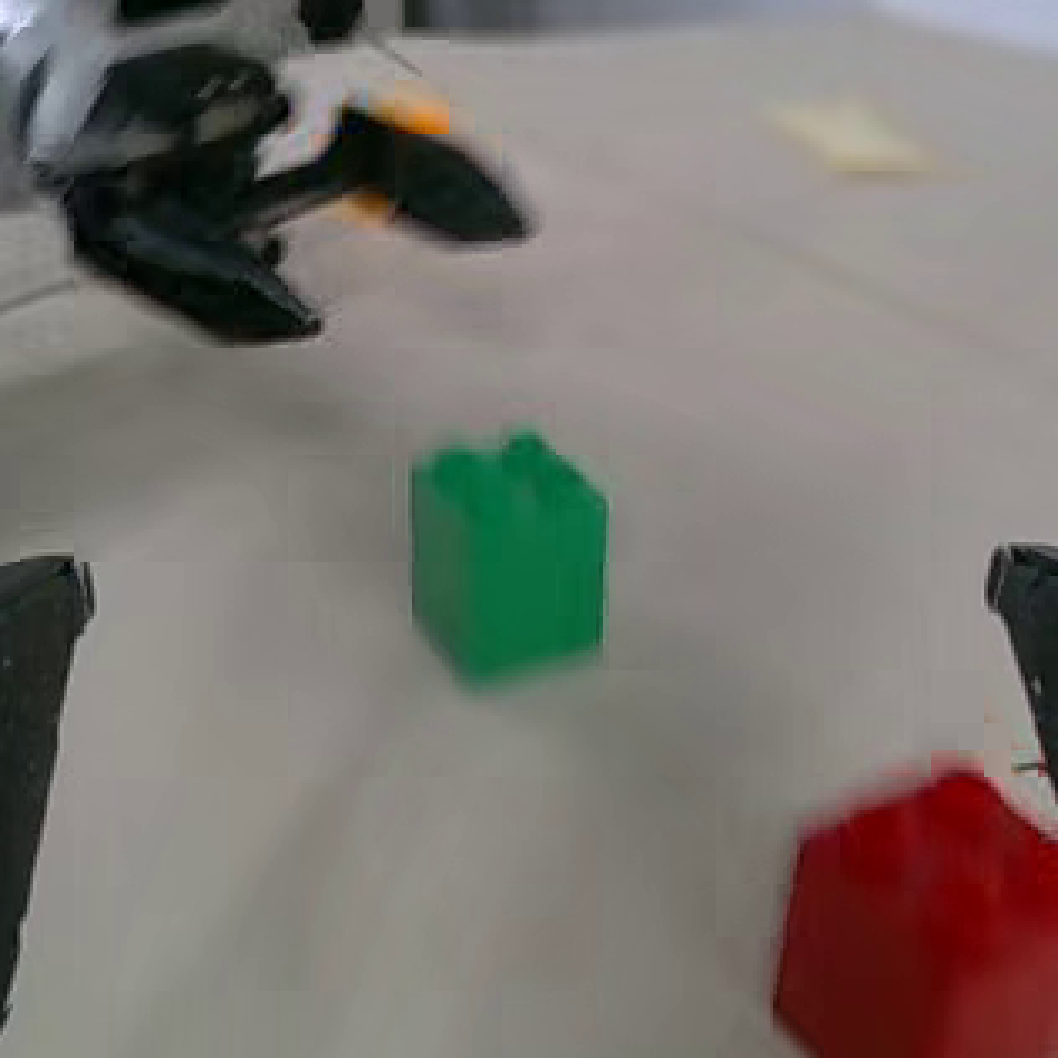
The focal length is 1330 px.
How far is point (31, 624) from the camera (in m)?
0.090
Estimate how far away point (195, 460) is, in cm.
35.1
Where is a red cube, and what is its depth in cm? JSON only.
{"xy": [939, 919], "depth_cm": 17.2}
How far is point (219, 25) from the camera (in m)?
0.358
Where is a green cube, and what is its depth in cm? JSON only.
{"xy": [507, 523], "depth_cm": 25.8}
